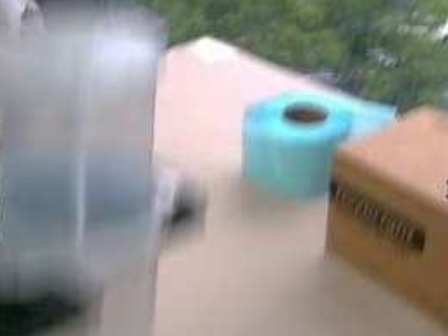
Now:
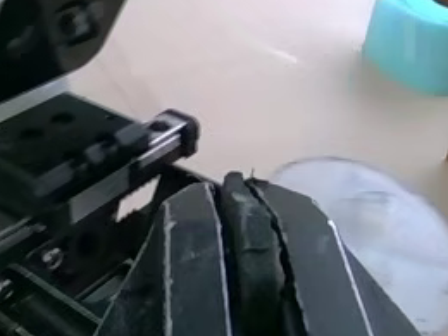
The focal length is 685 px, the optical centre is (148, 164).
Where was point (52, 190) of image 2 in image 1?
moved
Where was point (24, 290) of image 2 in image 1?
moved
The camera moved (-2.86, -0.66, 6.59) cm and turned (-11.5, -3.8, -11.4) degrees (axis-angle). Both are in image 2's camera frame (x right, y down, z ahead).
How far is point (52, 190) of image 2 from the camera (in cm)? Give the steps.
Same point in image 1: it moved, so can't triangulate
Depth ≈ 14.9 cm
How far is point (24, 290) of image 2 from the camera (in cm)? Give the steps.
Same point in image 1: it moved, so can't triangulate
Depth ≈ 14.5 cm
